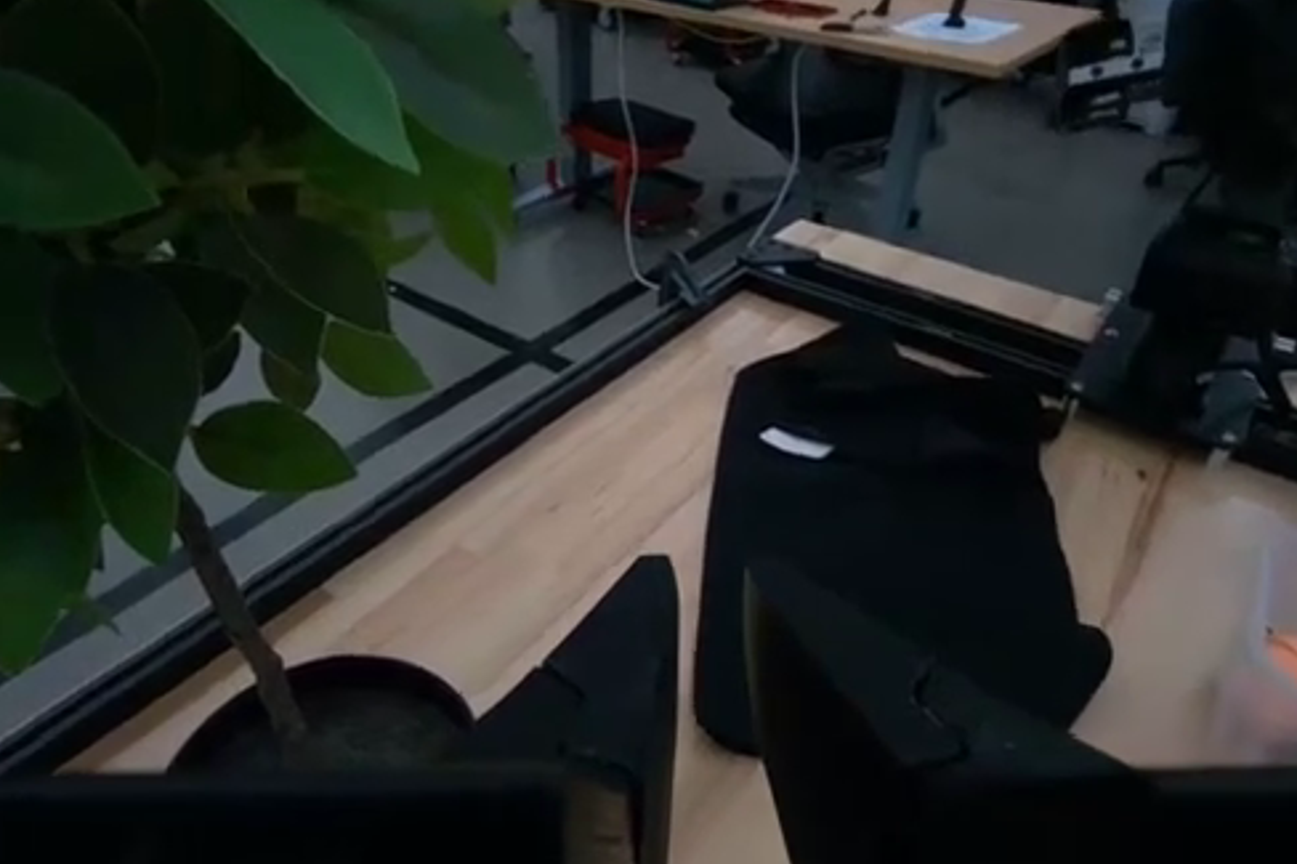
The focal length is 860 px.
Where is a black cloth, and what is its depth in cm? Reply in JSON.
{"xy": [910, 519], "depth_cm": 57.1}
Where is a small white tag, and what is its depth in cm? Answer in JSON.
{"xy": [793, 445], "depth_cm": 63.1}
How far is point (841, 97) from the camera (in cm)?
256.6
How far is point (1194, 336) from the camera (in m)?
0.631
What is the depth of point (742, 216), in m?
3.031
